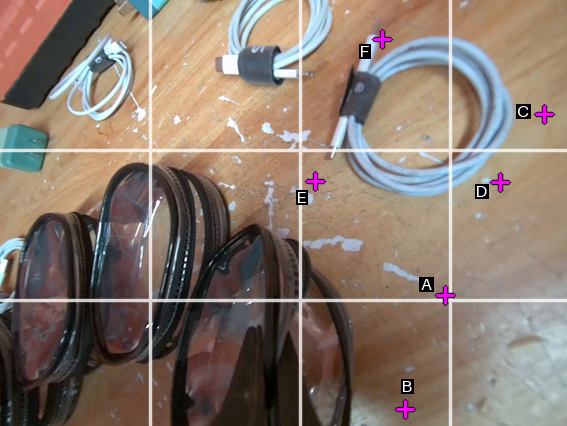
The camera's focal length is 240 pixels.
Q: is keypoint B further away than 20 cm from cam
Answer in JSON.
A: {"estimate": false}
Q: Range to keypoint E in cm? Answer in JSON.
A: {"estimate_cm": 13.0}
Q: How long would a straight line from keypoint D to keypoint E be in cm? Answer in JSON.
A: {"estimate_cm": 7.8}
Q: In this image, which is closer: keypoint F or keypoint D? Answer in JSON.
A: {"estimate": "keypoint D"}
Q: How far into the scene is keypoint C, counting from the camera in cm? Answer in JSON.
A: {"estimate_cm": 10.0}
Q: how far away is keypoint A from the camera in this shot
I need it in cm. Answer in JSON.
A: {"estimate_cm": 10.3}
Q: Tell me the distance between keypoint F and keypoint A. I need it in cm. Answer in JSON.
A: {"estimate_cm": 12.3}
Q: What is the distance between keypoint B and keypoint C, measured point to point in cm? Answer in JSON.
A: {"estimate_cm": 12.6}
